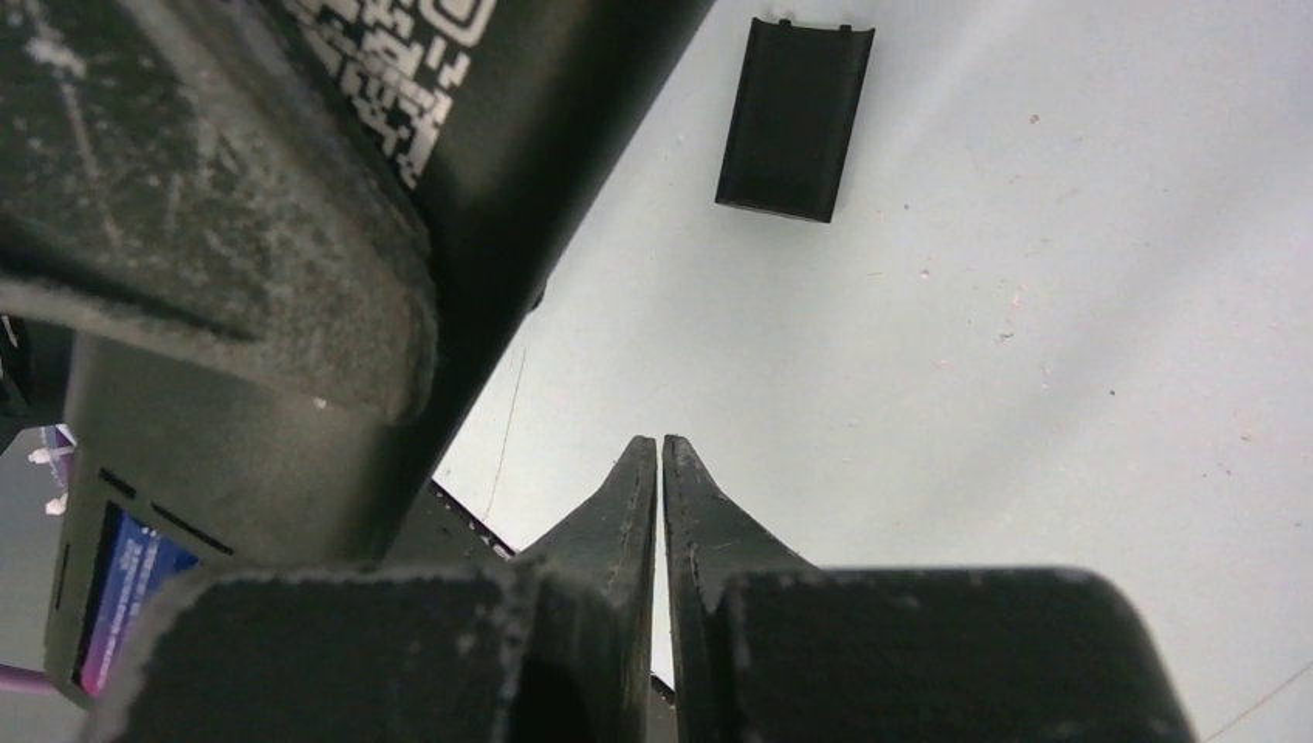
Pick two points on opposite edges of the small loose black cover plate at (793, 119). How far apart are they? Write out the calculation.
True size ≈ 4.0 cm
Edges: (734, 104), (852, 128)
Apparent size = √((852 - 734)² + (128 - 104)²) = 120 px
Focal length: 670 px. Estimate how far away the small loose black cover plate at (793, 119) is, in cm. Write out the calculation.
Distance from the camera = focal length · true size / apparent size = 670 · 4.0 / 120 = 22.3 cm
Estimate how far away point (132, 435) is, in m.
0.07
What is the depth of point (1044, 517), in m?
0.21
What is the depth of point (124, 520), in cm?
7.8
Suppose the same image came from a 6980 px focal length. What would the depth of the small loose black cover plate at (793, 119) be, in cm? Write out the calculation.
Distance from the camera = focal length · true size / apparent size = 6980 · 4.0 / 120 = 232.7 cm
